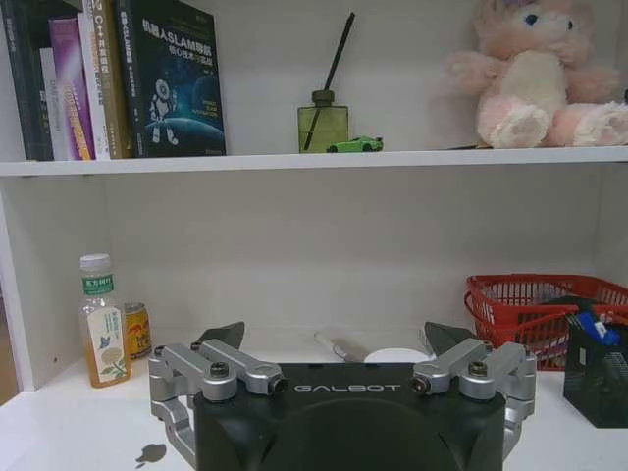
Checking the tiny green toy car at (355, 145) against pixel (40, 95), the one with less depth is the tiny green toy car at (355, 145).
